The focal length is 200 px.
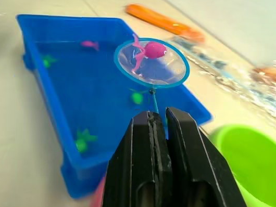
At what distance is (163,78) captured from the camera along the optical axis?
180 mm

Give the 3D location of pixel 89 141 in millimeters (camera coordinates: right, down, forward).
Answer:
(-59, 47, 254)

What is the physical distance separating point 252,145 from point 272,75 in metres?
0.396

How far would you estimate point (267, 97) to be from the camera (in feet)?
1.519

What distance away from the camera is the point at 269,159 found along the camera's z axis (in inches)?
9.14

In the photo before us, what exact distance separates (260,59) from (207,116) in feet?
1.464

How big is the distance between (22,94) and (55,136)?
88 millimetres

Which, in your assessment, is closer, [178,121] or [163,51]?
[178,121]

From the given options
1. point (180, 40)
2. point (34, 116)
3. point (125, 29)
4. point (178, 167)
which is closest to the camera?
point (178, 167)

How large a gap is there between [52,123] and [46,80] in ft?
0.190

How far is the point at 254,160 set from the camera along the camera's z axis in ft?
0.791

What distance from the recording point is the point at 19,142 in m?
0.245

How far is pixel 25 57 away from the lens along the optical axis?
0.337 metres

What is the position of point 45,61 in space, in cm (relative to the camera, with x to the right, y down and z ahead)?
(-15.3, -7.0, 34.4)

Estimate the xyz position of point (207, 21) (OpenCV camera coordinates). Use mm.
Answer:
(245, -291, 704)

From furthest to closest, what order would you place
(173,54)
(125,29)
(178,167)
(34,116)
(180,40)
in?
(180,40) > (125,29) > (34,116) > (173,54) > (178,167)

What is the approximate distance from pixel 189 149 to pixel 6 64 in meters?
0.357

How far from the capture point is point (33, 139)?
0.828ft

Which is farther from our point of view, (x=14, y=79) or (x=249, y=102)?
(x=249, y=102)

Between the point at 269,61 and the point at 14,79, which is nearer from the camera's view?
the point at 14,79

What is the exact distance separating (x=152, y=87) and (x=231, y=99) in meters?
0.313

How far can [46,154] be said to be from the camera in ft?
0.800

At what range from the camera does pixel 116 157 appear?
0.066m
